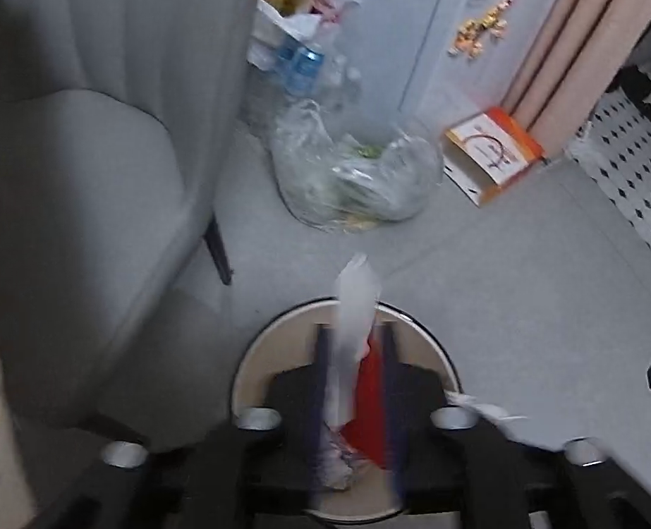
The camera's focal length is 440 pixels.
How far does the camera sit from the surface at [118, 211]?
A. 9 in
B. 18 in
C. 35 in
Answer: B. 18 in
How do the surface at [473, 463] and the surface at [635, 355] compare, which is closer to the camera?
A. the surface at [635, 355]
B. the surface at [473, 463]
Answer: B. the surface at [473, 463]
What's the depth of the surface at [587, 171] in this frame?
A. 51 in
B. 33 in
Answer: A. 51 in
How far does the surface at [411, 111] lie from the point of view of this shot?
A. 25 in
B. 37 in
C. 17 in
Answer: B. 37 in
